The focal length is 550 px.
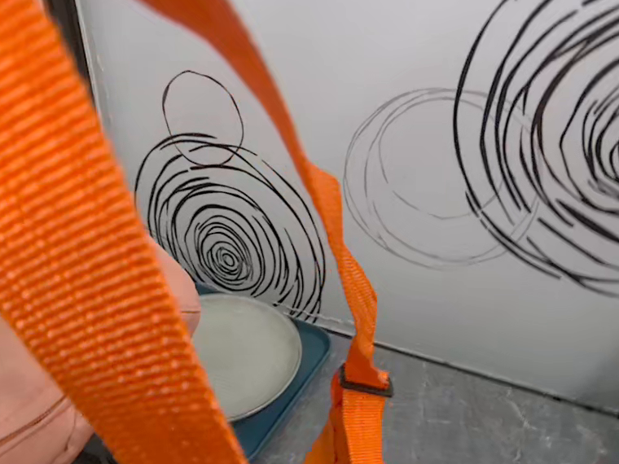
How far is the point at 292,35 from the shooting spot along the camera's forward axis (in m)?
0.595

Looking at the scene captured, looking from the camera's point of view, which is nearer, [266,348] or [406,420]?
[406,420]

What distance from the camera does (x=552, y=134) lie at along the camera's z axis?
0.534 m

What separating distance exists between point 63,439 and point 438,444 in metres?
0.385

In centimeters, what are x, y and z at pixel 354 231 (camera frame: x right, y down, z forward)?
(5.1, 0.2, 66.7)

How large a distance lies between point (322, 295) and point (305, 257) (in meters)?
0.055

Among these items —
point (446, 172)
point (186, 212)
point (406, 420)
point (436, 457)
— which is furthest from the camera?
point (186, 212)

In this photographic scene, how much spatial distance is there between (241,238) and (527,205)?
1.176 ft

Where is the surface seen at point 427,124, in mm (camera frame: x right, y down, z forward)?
(116, -101, 576)

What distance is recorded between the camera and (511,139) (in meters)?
0.550

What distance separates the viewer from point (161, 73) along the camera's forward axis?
2.265ft

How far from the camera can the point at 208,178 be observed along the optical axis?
0.728 meters

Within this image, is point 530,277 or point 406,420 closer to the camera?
point 406,420

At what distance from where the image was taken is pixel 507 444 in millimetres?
531

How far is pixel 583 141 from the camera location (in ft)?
1.723

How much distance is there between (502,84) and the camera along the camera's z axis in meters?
0.533

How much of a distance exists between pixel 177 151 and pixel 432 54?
35.4cm

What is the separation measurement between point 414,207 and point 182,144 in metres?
0.314

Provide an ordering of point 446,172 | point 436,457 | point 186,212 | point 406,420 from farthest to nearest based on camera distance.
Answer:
point 186,212
point 446,172
point 406,420
point 436,457

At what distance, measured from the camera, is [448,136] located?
0.573 meters

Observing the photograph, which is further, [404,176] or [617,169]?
[404,176]

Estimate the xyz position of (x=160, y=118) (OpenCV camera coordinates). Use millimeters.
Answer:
(-202, -140, 721)

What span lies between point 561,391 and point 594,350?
65mm
